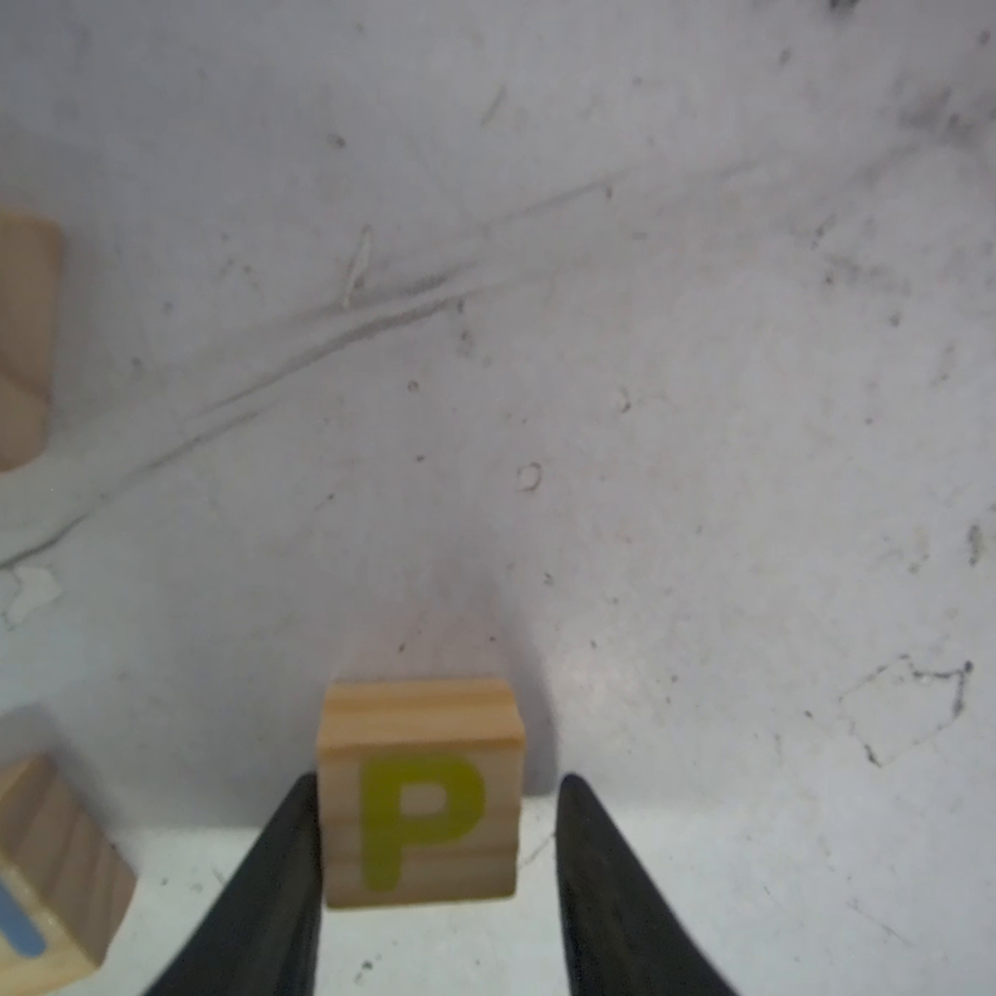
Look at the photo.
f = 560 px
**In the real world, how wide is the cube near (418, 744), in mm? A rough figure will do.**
30

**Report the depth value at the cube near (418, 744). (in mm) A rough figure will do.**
80

